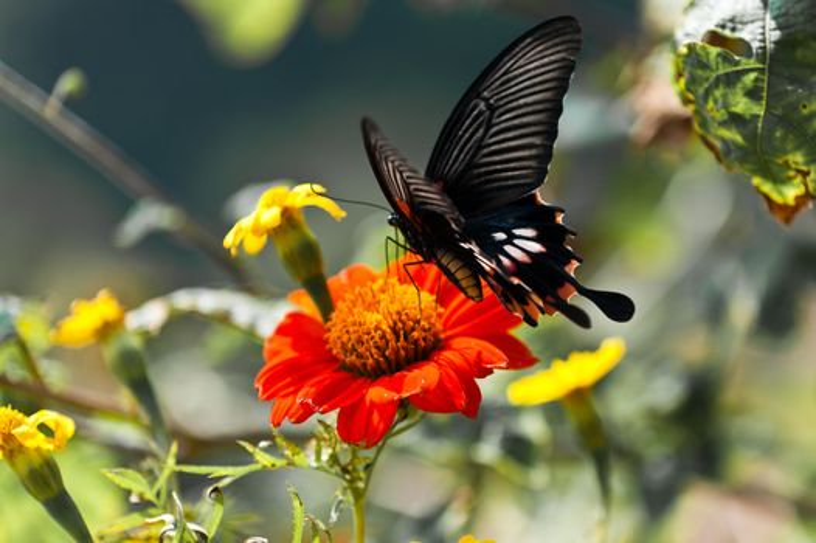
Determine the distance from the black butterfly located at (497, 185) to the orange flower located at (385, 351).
5.5cm
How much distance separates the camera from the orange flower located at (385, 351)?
40.7cm
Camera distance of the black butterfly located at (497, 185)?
43.2cm
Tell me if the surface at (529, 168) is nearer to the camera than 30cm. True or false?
false
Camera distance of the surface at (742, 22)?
41.5cm
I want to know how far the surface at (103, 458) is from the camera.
52.5cm
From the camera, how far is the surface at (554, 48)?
41.6cm
